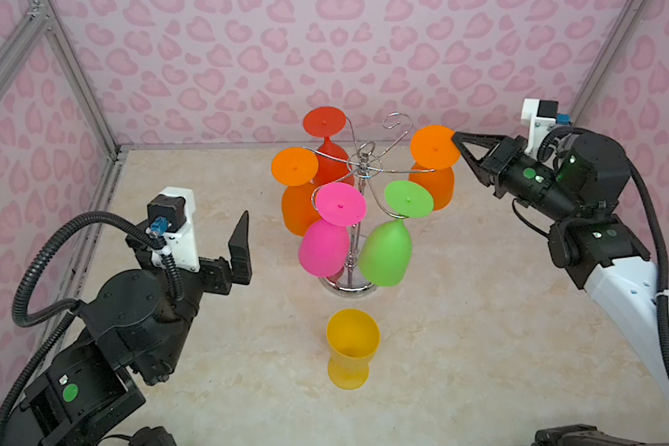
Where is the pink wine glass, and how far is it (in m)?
(340, 206), 0.689 m
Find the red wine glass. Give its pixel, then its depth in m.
(326, 122), 0.815 m
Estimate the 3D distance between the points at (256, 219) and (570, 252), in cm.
68.1
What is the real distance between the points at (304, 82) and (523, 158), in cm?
60.6
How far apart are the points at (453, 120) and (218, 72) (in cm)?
59.8
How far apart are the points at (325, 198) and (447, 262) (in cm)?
44.7
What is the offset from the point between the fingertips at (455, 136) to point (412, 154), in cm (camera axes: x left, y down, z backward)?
6.6, 2.8, 0.7
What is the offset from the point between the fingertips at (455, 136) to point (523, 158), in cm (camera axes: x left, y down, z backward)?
-7.1, 3.7, 7.0
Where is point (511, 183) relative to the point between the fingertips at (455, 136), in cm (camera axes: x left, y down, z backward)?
-5.5, 7.1, 7.0
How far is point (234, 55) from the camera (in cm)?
106.6
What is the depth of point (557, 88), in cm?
114.1
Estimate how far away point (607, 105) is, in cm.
109.6
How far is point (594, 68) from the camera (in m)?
1.085
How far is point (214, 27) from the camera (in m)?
1.012
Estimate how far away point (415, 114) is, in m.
1.195
